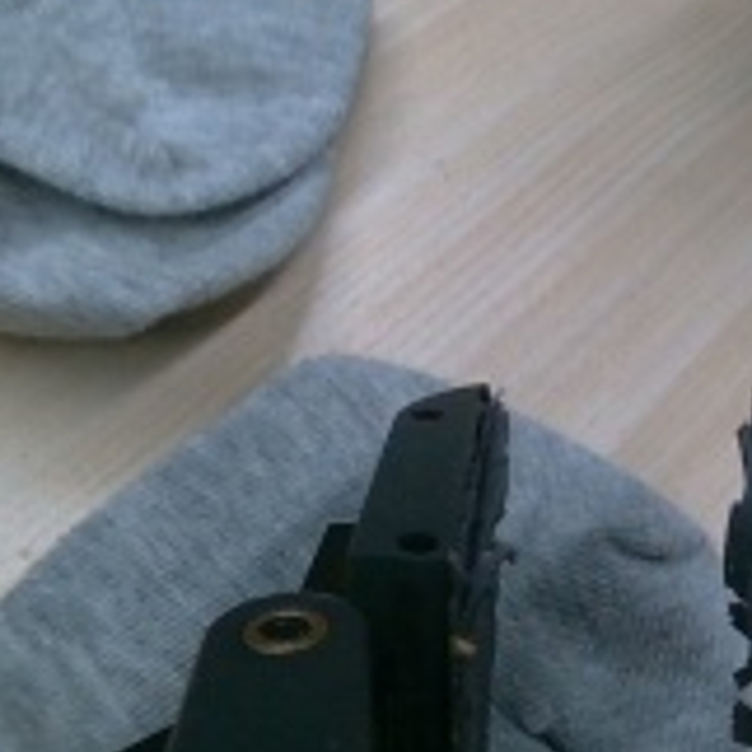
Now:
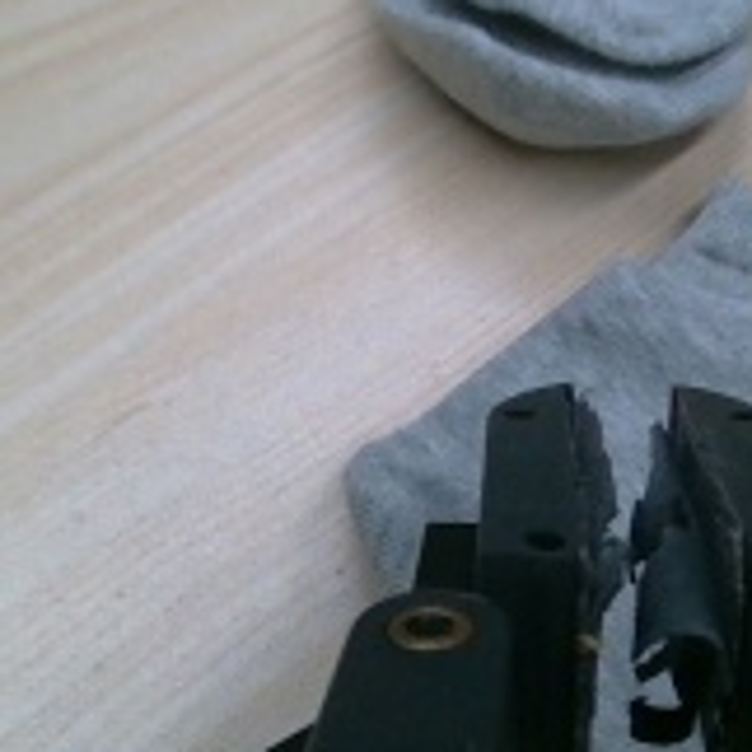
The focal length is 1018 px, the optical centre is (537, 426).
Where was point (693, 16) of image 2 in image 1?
[242, 144]
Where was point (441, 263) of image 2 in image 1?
out of view
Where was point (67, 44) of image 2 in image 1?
out of view
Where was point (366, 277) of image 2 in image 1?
out of view
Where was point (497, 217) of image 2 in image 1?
out of view
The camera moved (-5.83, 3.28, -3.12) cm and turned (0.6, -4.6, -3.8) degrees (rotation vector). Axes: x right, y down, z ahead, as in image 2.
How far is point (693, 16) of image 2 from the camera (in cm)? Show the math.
In image 1: (242, 144)
Lens distortion: small
Corrected for the turn = (242, 144) rotated by (-0.6, 4.6, 3.8) degrees = (348, 145)
Shift in x = 348 − 693 = -345 px
Pixels from centre = 348 − 537 = -189 px
Depth = (focal length × move right − pixels from centre × move ahead) ÷ shift = (1018 × (-5.83) − (-189) × (-3.12)) ÷ (-345) = (-5934.94 − 589.68) ÷ (-345) = -6524.62 ÷ (-345) = 18.9 cm
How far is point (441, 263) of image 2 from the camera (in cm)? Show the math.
In image 1: out of view, so can't triangulate
Depth ≈ 16.8 cm
